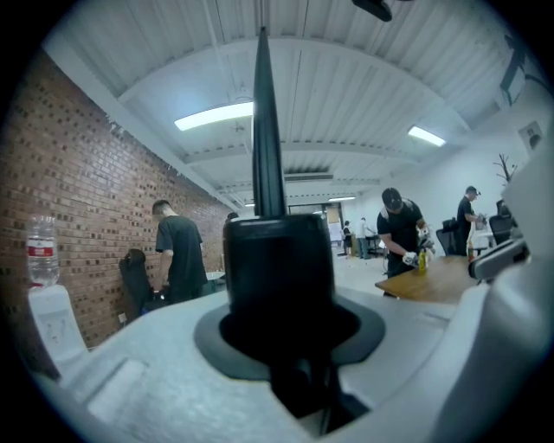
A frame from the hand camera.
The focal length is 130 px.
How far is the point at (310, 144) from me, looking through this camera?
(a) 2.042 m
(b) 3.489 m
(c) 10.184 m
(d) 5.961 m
a
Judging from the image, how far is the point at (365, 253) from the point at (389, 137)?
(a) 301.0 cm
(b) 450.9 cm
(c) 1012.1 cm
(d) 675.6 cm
a
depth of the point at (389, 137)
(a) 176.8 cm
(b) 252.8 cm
a
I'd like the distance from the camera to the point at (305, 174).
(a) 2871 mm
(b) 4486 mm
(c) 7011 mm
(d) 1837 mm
a
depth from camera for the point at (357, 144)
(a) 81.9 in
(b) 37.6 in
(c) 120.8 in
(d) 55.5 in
a
